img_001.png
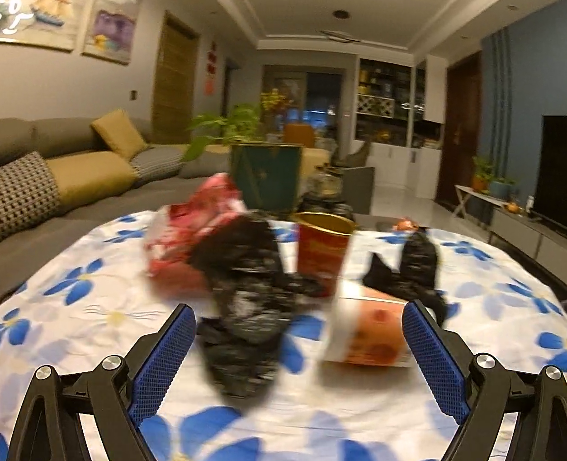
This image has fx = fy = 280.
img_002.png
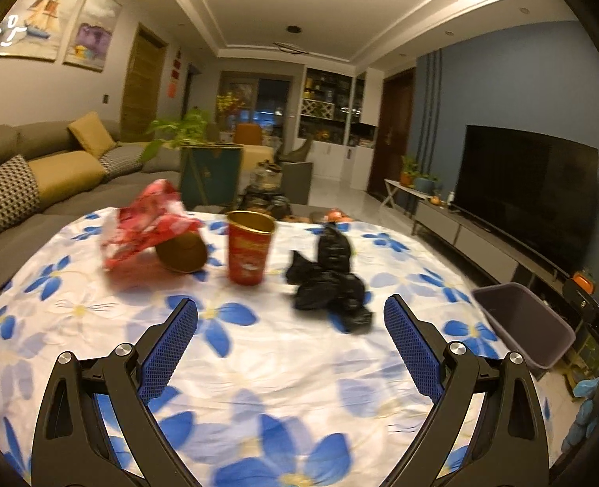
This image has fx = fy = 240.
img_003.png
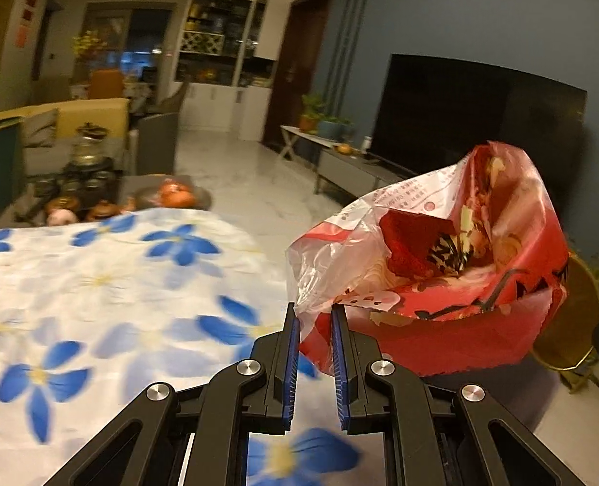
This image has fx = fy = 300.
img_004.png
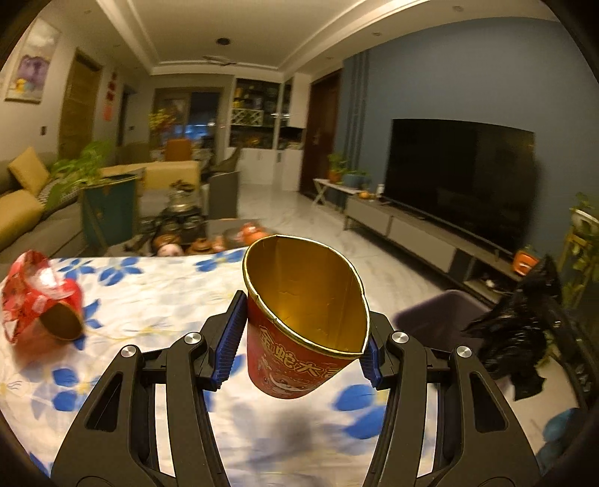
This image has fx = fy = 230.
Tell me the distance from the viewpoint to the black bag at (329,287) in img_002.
25.0 cm
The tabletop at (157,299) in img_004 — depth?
28.8 cm
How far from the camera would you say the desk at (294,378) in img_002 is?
18.3 cm
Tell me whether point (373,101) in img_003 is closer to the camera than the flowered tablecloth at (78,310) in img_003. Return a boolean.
false
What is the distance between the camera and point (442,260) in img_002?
179.7 cm
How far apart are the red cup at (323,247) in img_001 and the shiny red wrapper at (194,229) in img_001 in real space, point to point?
12.9 cm
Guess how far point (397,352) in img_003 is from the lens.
9.0 cm
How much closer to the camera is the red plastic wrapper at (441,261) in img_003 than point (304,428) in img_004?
3.5 cm
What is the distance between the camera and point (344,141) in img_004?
297.4 cm
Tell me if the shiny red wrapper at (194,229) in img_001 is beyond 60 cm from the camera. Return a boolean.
false
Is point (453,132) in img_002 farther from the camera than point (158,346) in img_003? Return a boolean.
true
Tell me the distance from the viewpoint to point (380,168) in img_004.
237.7 cm
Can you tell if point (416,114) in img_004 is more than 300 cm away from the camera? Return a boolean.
false
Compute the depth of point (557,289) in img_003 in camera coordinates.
7.1 cm
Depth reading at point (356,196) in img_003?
194.7 cm
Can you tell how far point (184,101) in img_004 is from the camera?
367.7 cm
